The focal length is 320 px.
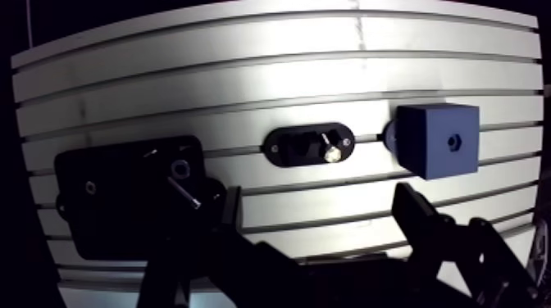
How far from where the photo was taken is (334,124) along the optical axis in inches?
13.68

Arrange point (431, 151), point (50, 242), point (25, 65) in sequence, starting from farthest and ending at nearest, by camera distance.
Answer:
point (50, 242) → point (25, 65) → point (431, 151)

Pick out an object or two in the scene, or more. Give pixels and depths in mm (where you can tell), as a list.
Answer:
- silver bolt (331, 150): 307 mm
- slotted table (245, 73): 339 mm
- small metal ring (179, 169)
- small black oval holder (288, 147): 340 mm
- blue cube (434, 139): 287 mm

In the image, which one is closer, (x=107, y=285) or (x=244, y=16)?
(x=244, y=16)

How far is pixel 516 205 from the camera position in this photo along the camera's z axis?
383 millimetres

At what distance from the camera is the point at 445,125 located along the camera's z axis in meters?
0.28

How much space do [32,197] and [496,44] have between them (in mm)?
701

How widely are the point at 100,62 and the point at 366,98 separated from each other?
0.32 m

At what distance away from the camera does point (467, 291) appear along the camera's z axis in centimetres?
38.9

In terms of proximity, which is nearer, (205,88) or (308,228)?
(205,88)

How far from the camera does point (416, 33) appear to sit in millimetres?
331

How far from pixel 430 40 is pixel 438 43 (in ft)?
0.04

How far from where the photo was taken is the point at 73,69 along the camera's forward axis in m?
0.33

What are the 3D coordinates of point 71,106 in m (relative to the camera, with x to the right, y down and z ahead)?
(-0.243, -0.064, 0.342)

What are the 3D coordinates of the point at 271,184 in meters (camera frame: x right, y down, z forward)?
(0.010, 0.032, 0.366)

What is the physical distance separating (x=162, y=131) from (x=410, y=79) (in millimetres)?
301

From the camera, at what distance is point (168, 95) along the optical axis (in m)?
0.34

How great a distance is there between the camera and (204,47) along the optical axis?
1.088 feet
